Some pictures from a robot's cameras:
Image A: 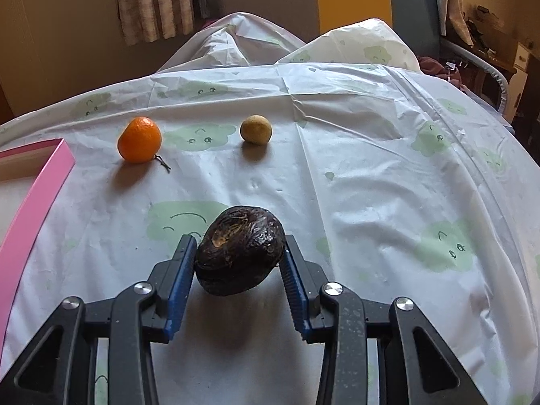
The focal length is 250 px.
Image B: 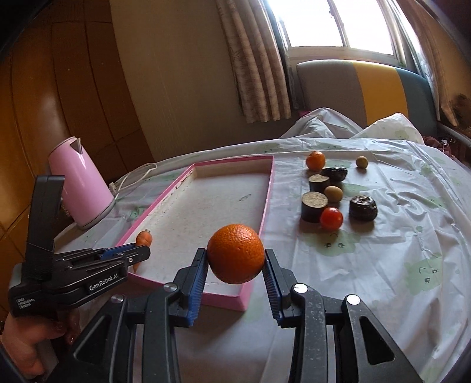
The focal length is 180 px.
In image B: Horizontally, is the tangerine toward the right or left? Right.
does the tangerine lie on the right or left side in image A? Left.
